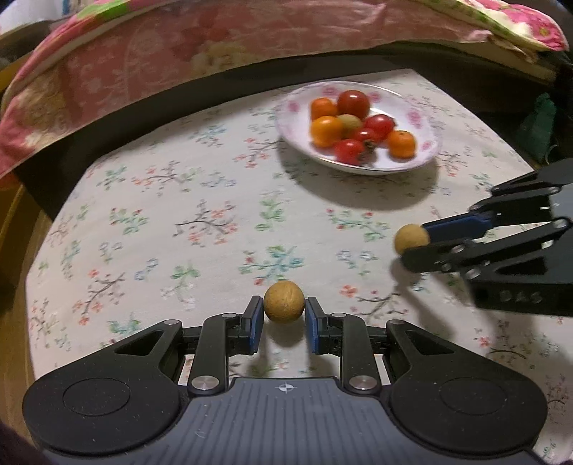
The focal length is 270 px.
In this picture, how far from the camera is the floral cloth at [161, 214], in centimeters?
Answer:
Approx. 23 centimeters
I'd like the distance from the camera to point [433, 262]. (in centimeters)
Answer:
Approx. 14 centimeters
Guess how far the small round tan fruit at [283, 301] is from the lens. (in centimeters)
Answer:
Approx. 14 centimeters
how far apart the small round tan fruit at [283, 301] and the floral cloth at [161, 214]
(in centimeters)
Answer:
Approx. 16 centimeters
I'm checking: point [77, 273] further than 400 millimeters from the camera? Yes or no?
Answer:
No
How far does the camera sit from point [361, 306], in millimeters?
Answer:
Approx. 180 millimeters
